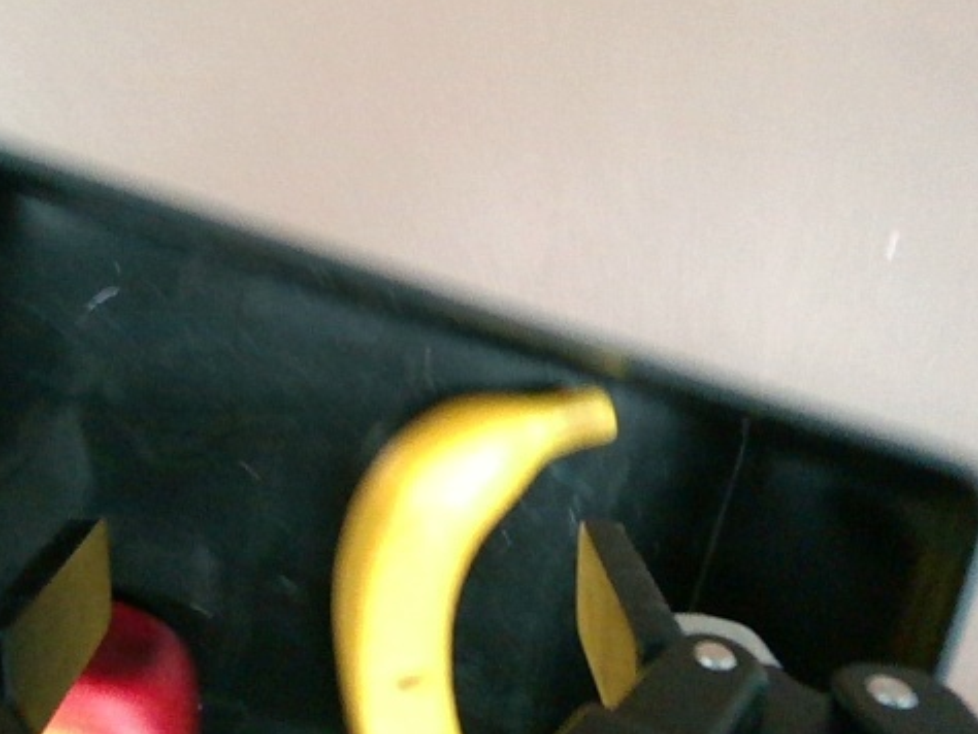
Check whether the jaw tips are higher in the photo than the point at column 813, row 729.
yes
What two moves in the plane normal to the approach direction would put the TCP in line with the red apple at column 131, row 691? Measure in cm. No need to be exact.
left 6 centimeters; down 6 centimeters
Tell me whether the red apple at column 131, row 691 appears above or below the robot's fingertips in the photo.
below
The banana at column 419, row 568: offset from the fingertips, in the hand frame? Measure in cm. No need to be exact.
right 2 centimeters; down 4 centimeters; forward 8 centimeters
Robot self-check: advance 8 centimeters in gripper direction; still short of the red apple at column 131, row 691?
no
